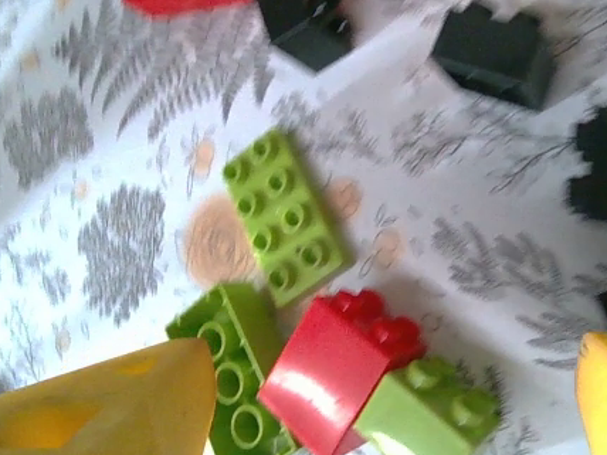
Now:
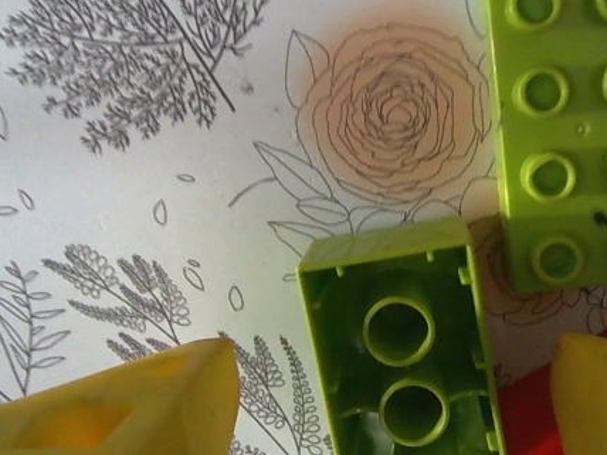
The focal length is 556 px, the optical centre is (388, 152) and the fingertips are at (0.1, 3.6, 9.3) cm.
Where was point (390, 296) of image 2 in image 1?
[203, 325]
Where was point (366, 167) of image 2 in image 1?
[217, 277]
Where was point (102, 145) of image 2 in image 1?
[121, 320]
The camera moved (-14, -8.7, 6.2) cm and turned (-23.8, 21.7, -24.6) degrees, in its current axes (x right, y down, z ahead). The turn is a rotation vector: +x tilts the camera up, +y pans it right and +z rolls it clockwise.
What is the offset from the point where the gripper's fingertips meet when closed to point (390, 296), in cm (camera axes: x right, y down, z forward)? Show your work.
Same point in image 1: (203, 325)
Lens distortion: small
Corrected for the turn = (203, 325) rotated by (23.8, -21.7, 24.6) degrees = (-92, -62)
Parallax in x = -92 - 390 = -482 px
Pixels from centre = -92 - 388 = -480 px
Depth = (focal length * move right - pixels from centre * move ahead) / parallax = (556 * (-14) - (-480) * 6.2) / (-482) = (-7784 - (-2976)) / (-482) = -4808 / (-482) = 10.0 cm
Right of the camera = (x - centre x) * depth / focal length = (390 - 388) * 10.0 / 556 = 0.0 cm
Down from the camera = (y - centre y) * depth / focal length = (296 - 152) * 10.0 / 556 = 2.6 cm
Offset = (right, down, depth) - fingertips = (0.0, 2.6, 10.0) - (0.1, 3.6, 9.3) = (-0.1, -1.0, 0.7) cm
Would closing now pinch that exact spot? maybe
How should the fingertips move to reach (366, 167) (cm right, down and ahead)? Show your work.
Same point in image 1: (217, 277)
Lens distortion: small
Corrected for the turn = (217, 277) rotated by (23.8, -21.7, 24.6) degrees = (-57, -112)
Parallax in x = -57 - 366 = -423 px
Pixels from centre = -57 - 388 = -445 px
Depth = (focal length * move right - pixels from centre * move ahead) / parallax = (556 * (-14) - (-445) * 6.2) / (-423) = (-7784 - (-2759)) / (-423) = -5025 / (-423) = 11.9 cm
Right of the camera = (x - centre x) * depth / focal length = (366 - 388) * 11.9 / 556 = -0.5 cm
Down from the camera = (y - centre y) * depth / focal length = (167 - 152) * 11.9 / 556 = 0.3 cm
Offset = (right, down, depth) - fingertips = (-0.5, 0.3, 11.9) - (0.1, 3.6, 9.3) = (-0.6, -3.3, 2.6) cm
Would closing now pinch that exact spot? no
